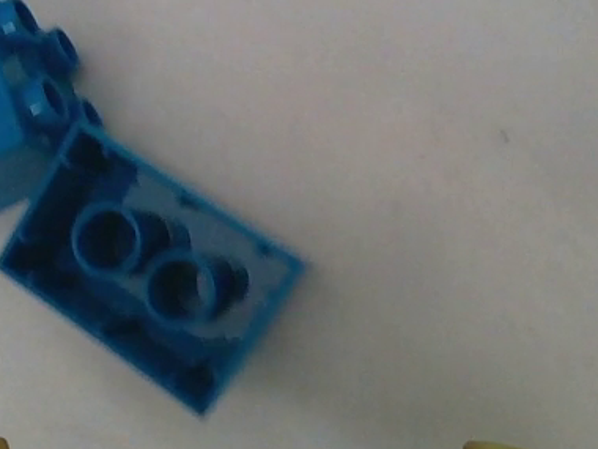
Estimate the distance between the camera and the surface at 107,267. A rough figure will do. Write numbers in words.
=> Eleven centimetres.
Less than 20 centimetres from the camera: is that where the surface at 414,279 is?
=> Yes.
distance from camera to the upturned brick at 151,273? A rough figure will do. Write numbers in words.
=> Eleven centimetres.
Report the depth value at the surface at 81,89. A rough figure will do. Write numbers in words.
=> Thirteen centimetres.
